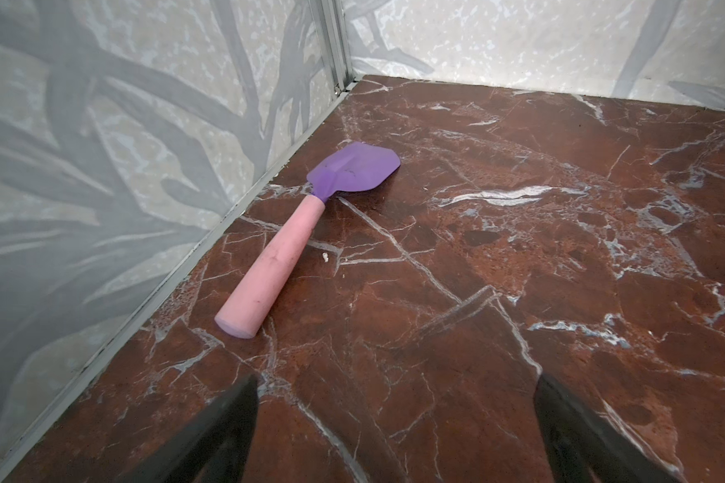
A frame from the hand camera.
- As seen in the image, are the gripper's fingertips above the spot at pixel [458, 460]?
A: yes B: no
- A
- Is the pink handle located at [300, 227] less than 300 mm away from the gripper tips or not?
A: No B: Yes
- B
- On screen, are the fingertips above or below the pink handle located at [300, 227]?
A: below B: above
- A
